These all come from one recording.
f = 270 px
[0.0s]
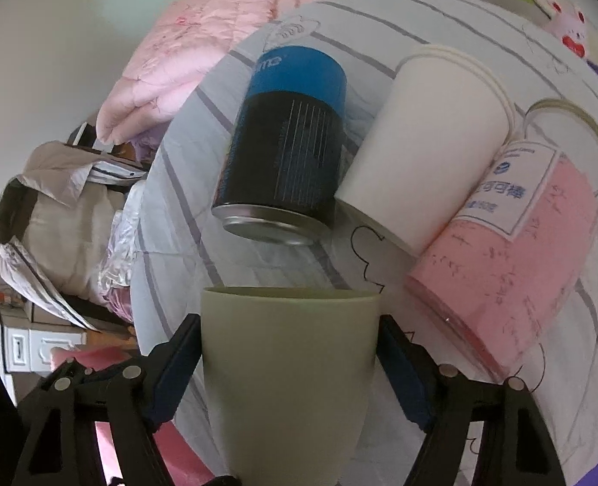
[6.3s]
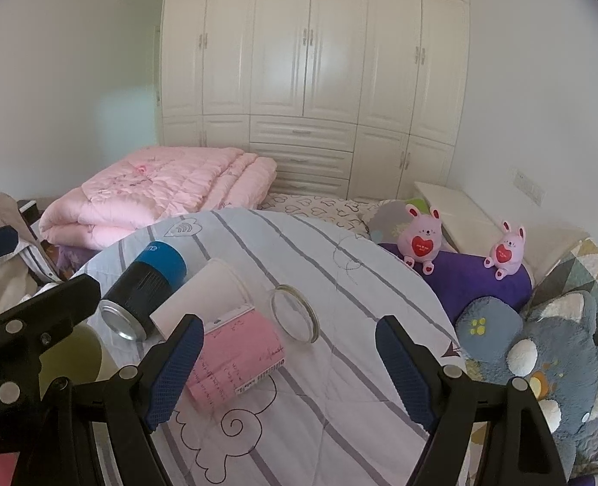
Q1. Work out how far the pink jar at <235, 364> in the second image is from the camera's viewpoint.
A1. ~181 mm

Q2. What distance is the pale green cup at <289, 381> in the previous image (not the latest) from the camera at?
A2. ~78 mm

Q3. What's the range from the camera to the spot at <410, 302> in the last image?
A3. ~324 mm

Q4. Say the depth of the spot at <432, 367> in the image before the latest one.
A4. ~74 mm

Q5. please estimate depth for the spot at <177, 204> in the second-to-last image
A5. ~207 mm

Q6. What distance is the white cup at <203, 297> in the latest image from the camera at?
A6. ~236 mm

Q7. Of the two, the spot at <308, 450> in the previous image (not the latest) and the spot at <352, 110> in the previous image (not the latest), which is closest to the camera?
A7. the spot at <308, 450> in the previous image (not the latest)

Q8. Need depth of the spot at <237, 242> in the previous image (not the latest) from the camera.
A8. ~176 mm

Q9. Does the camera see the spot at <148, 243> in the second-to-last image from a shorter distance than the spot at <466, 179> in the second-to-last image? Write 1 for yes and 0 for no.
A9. 0

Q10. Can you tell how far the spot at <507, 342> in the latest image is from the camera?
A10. ~486 mm

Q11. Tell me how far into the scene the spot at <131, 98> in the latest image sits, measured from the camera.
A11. ~2360 mm

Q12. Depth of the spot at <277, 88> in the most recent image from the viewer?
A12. ~1693 mm

